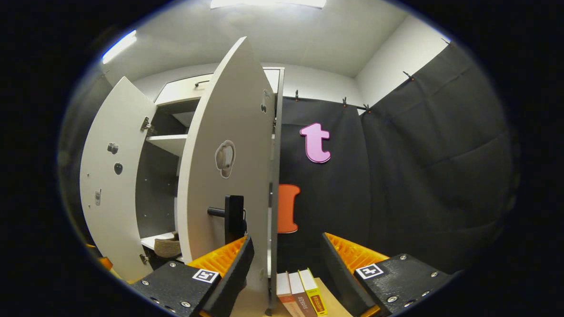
The camera's distance to pixel (179, 115) comes out to twenty-one inches.
The camera's distance to pixel (286, 218) comes out to twenty-nine inches.
The camera's distance to pixel (337, 99) comes out to sixty-two inches.
The camera's distance to pixel (393, 128) comes out to twenty-seven inches.
